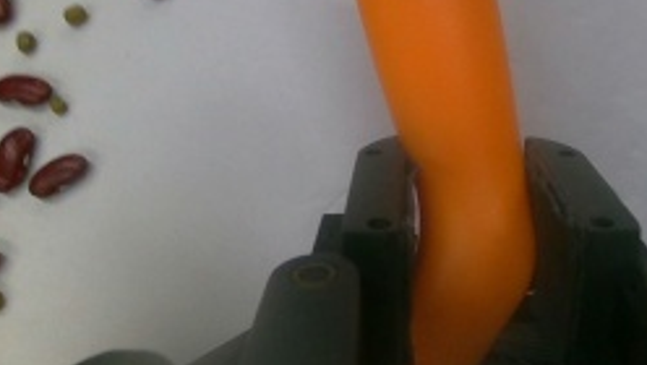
* **depth to the spot at pixel (x=643, y=363):** 6.1 cm
* **less depth (the spot at pixel (x=504, y=314) vs the spot at pixel (x=90, y=311)):** the spot at pixel (x=504, y=314)
* **nearest pick (the spot at pixel (x=53, y=102), the orange brush handle at (x=436, y=35)):** the orange brush handle at (x=436, y=35)
* **the spot at pixel (x=444, y=63) depth value:** 7.3 cm
* **sensor-to-spot at pixel (x=337, y=19) distance:** 14.6 cm
